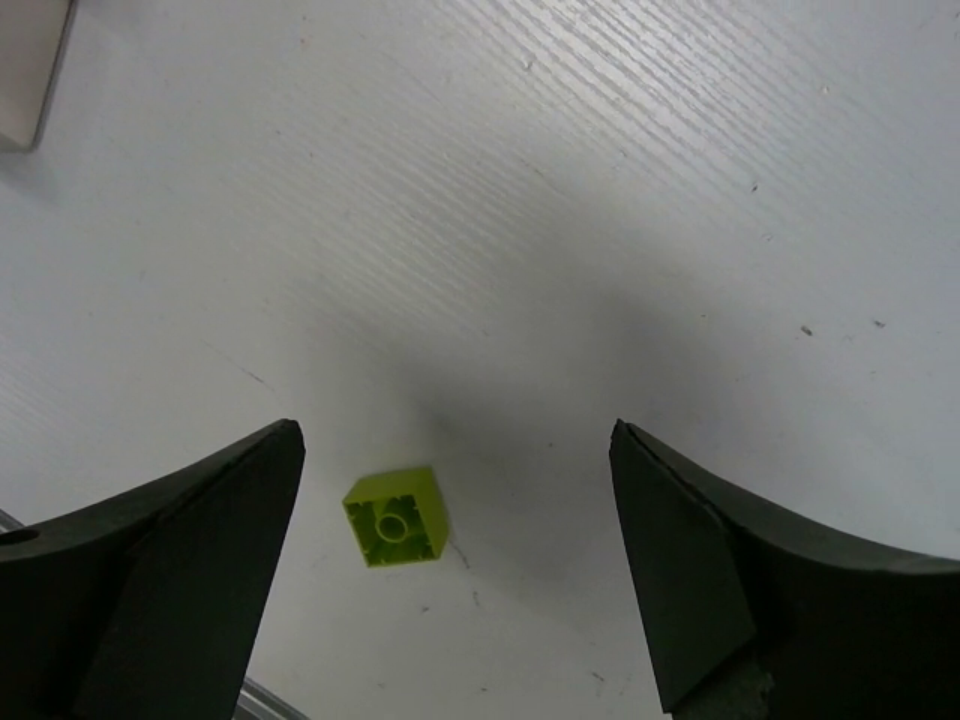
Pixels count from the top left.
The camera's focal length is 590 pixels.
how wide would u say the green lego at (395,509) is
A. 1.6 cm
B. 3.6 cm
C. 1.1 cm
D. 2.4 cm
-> B
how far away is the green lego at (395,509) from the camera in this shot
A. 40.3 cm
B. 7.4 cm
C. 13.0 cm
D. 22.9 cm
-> D
